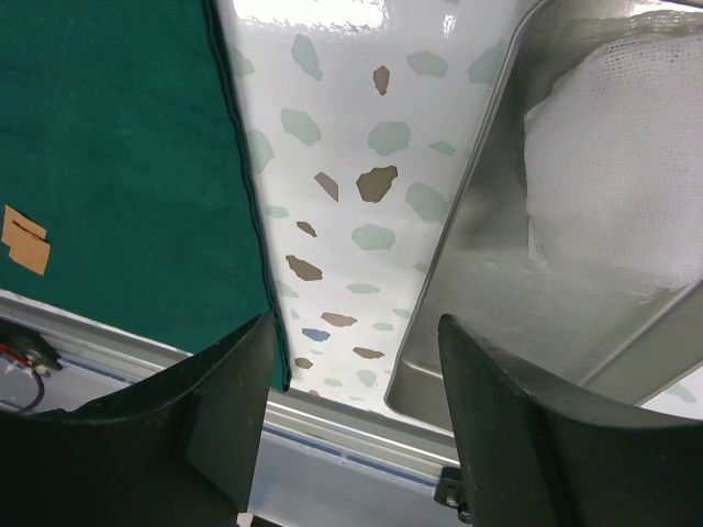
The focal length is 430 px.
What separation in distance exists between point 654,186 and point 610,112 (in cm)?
2.5

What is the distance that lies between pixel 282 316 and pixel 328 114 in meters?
0.137

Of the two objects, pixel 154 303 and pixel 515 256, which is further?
pixel 154 303

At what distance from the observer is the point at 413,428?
30.3 centimetres

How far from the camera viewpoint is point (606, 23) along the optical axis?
0.101 meters

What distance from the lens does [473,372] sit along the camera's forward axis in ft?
0.337

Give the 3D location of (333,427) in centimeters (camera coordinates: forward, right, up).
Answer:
(35.5, -2.2, -12.9)

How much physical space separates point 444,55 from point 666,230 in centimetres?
7.8

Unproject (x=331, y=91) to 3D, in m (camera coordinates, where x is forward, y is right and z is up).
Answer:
(0.138, -0.009, 0.057)

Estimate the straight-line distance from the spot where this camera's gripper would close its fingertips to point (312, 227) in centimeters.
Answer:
5.6

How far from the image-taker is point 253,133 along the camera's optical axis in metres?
0.160

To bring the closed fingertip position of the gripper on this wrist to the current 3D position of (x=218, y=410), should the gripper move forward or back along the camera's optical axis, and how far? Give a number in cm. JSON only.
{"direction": "back", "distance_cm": 6.1}

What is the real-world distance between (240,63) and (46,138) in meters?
0.119

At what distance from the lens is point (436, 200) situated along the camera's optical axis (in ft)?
0.511

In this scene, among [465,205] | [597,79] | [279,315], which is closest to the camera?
[597,79]

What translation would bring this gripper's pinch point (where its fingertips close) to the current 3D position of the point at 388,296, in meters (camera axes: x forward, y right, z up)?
(0.056, 0.015, 0.005)

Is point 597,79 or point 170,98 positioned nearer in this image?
point 597,79

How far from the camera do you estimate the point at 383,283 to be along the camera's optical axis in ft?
0.654

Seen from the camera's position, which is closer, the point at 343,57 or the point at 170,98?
the point at 343,57

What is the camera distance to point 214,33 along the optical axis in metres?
0.133

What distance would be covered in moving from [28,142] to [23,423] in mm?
218

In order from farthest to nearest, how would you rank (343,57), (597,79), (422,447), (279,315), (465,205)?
(422,447) > (279,315) > (465,205) > (343,57) > (597,79)

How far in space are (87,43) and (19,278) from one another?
26.6cm

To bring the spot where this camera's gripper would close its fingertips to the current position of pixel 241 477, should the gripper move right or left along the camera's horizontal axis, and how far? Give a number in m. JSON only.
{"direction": "left", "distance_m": 0.028}

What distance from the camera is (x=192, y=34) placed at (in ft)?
0.439

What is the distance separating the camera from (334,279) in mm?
209

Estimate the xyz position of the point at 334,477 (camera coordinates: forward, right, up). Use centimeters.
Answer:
(44.8, -2.7, -21.5)
